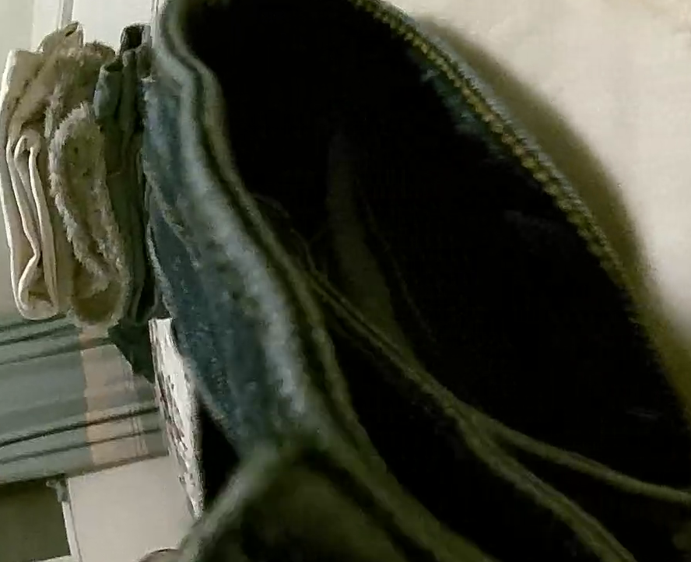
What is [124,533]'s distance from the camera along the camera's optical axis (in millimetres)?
1532

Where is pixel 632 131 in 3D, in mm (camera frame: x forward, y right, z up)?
(53, 36, 21)

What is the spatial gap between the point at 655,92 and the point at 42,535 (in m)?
2.255

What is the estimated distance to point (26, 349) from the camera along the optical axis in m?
1.919

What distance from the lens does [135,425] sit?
5.880 ft

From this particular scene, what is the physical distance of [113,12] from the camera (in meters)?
1.366

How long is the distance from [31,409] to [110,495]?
0.534 meters

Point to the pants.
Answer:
(395, 356)

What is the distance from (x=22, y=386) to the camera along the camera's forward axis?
1785mm

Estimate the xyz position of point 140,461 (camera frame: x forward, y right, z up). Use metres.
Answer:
(1.746, -0.874, -0.704)

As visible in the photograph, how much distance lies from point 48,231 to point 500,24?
22.82 inches

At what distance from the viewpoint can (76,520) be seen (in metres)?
1.509

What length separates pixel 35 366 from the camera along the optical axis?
187.6 centimetres

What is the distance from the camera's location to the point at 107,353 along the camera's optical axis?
2040mm

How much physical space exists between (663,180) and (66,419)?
2.175 metres
